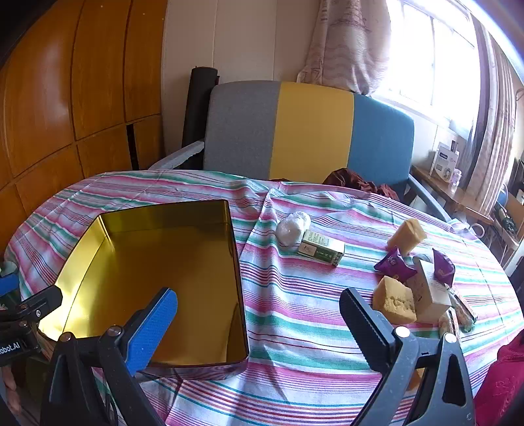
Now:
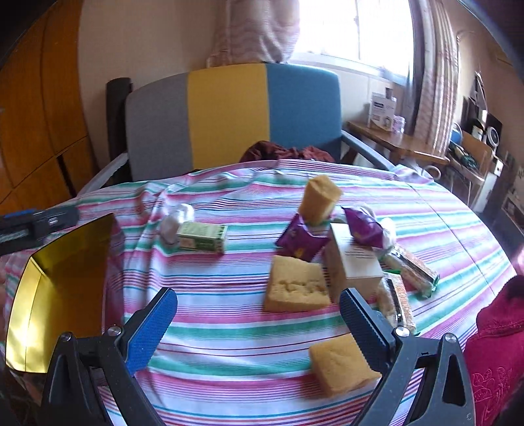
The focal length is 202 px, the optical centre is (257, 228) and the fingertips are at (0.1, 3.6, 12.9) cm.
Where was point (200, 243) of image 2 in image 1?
[320, 253]
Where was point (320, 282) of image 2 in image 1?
[411, 303]
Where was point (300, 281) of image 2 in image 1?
[401, 299]
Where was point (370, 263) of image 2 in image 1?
[445, 295]
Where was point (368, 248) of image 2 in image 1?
[442, 284]
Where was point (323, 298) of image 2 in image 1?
[413, 314]
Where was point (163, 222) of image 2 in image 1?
[280, 223]
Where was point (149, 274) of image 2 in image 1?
[271, 270]
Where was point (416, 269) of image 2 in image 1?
[464, 308]
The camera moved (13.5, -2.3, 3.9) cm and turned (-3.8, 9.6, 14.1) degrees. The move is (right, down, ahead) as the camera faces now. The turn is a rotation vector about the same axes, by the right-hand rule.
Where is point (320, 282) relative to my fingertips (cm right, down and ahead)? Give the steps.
Match in image 1: (411, 303)
Lens distortion: too large to triangulate
Depth by eye: about 22.2 cm
Right of the camera: about 7.4 cm
Down from the camera: about 6.3 cm
Offset = (right, down, depth) - fingertips = (7.4, 6.3, 22.2) - (0.1, 3.6, 12.9) = (7.3, 2.7, 9.3) cm
Would the fingertips close on that exact spot? no
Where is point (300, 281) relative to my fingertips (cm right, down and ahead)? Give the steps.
Match in image 1: (401, 299)
Lens distortion: too large to triangulate
Depth by eye: about 21.8 cm
Right of the camera: about 4.9 cm
Down from the camera: about 6.0 cm
Offset = (right, down, depth) - fingertips = (4.9, 6.0, 21.8) - (0.1, 3.6, 12.9) = (4.8, 2.4, 8.9) cm
Would the fingertips close on that exact spot? no
